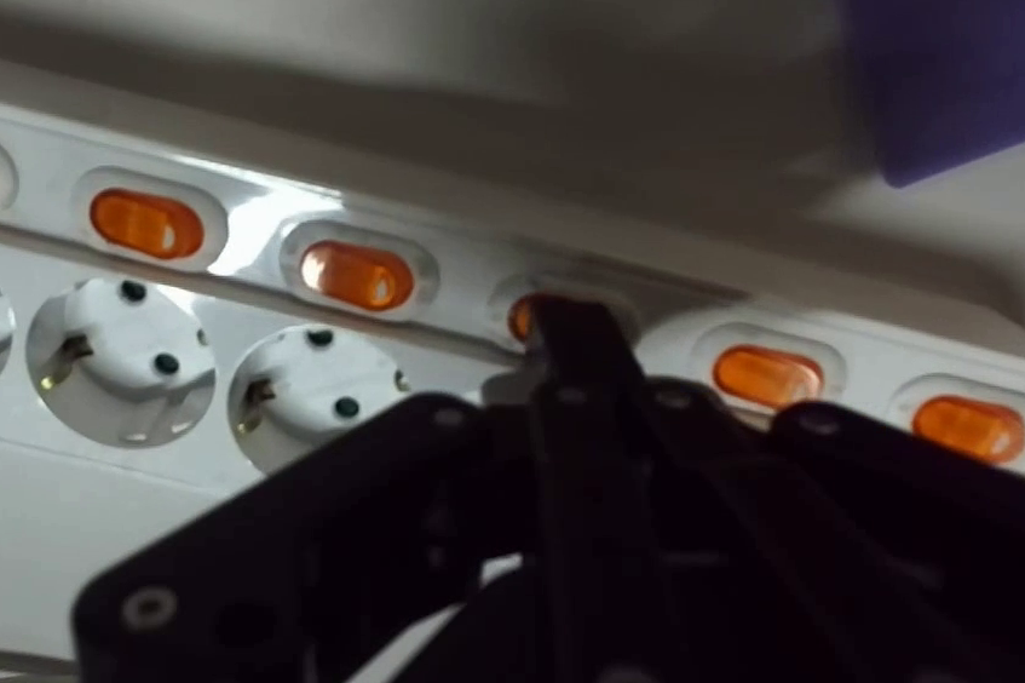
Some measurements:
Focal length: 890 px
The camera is twenty centimetres above the table.
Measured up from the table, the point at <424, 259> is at four centimetres.
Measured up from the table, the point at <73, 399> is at three centimetres.
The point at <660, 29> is zero centimetres above the table.
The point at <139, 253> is four centimetres above the table.
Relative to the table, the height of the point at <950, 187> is zero centimetres.
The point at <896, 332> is three centimetres above the table.
